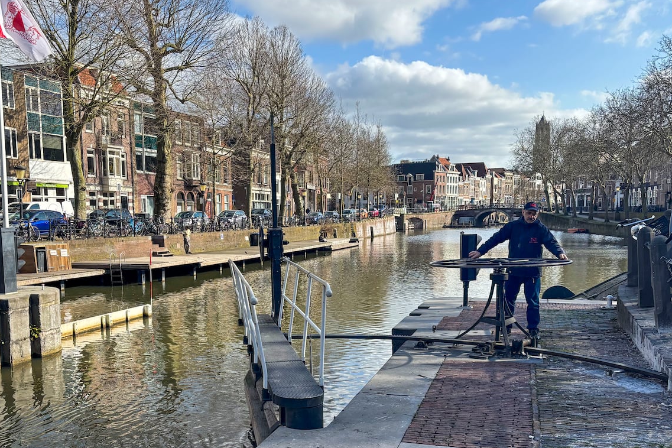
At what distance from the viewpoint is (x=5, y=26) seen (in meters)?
13.7

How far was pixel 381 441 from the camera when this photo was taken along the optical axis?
186 inches

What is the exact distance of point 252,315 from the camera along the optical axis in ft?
19.9

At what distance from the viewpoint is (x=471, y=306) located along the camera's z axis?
12.5m

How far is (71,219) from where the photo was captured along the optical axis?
2567 cm

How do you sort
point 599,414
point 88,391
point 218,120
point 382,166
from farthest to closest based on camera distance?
point 382,166, point 218,120, point 88,391, point 599,414

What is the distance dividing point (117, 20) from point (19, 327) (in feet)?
56.0

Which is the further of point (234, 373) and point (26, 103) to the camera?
point (26, 103)

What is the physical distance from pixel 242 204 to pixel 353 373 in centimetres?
5964

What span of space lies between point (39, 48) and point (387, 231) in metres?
58.5

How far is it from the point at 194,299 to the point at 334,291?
4891 millimetres

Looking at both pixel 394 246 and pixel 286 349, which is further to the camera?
pixel 394 246

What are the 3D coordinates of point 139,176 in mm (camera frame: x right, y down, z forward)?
(-15523, -3775, 48108)

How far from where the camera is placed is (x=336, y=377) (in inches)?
403

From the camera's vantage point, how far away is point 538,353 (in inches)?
309

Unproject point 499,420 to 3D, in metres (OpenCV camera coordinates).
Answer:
(1.39, 1.68, 5.33)

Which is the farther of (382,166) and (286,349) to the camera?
(382,166)

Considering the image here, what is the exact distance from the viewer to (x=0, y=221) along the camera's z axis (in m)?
24.9

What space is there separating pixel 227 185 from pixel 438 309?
5086cm

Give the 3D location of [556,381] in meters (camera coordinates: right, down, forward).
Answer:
(2.31, 1.66, 6.66)

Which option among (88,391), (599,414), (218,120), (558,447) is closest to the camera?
(558,447)

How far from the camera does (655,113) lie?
39085mm

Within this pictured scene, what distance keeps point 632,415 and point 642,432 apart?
47 centimetres
